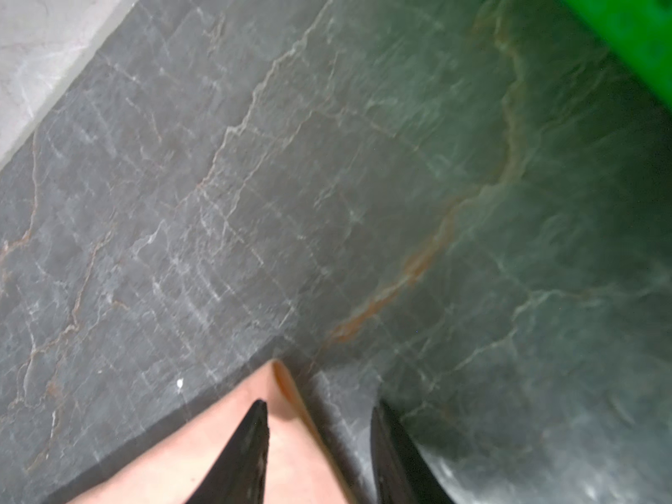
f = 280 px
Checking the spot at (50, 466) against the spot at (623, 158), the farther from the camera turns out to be the spot at (50, 466).
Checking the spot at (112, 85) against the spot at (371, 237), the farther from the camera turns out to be the spot at (112, 85).
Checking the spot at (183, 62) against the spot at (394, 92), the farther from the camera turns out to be the spot at (183, 62).
